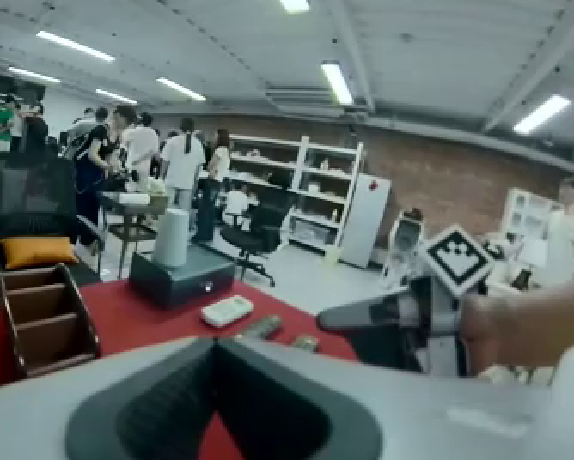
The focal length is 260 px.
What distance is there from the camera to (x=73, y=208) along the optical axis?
3.637 feet

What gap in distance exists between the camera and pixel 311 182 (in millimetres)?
4779

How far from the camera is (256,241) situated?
267.2cm

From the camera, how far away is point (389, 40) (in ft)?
8.261

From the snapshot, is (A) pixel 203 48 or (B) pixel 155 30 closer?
(B) pixel 155 30

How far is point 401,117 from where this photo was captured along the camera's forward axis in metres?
4.355

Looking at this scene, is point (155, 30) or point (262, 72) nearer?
point (155, 30)

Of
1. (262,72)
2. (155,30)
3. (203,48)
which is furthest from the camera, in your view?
(262,72)

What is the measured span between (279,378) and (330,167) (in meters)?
4.840

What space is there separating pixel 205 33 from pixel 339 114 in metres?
2.644

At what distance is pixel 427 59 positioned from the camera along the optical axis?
2.701m

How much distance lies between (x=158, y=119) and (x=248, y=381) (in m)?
5.892

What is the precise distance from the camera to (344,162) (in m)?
4.664

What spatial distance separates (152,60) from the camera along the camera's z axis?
138.28 inches

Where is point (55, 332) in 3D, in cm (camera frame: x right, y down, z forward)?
(-27.0, 13.6, 22.4)

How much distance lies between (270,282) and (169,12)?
330.3 centimetres

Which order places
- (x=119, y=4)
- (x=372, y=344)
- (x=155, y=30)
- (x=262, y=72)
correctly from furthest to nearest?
(x=262, y=72) → (x=155, y=30) → (x=119, y=4) → (x=372, y=344)

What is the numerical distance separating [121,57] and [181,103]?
65.80 inches

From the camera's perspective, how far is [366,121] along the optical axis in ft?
14.687

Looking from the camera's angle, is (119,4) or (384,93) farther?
(384,93)

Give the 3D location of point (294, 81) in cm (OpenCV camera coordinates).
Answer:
(24.0, -250.1, 410.3)

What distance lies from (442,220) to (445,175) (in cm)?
75.7

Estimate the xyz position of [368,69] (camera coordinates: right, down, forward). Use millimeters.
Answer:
(1218, -2126, 3264)
